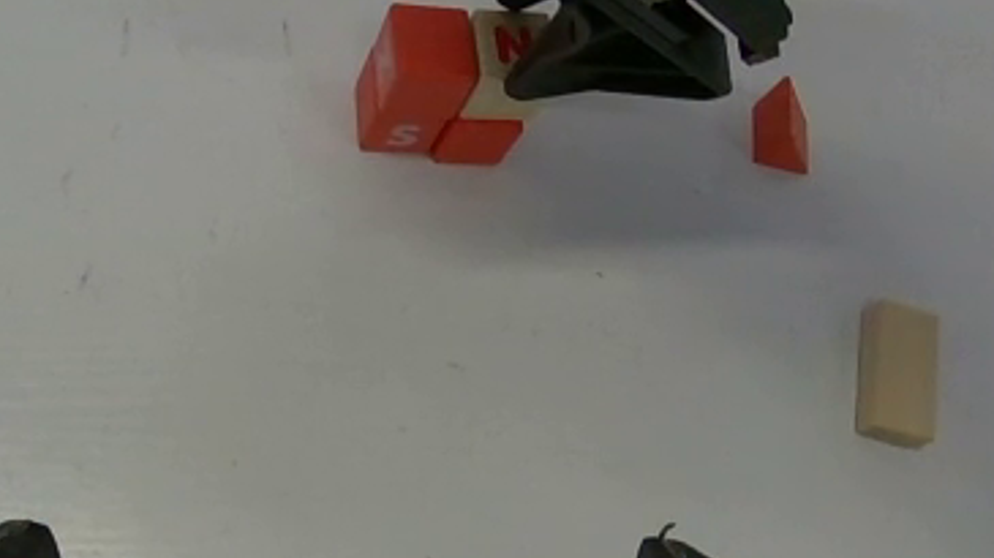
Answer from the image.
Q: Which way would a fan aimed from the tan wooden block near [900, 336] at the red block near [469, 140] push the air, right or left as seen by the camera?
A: Left.
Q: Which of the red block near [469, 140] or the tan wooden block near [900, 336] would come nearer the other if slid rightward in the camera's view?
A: The red block.
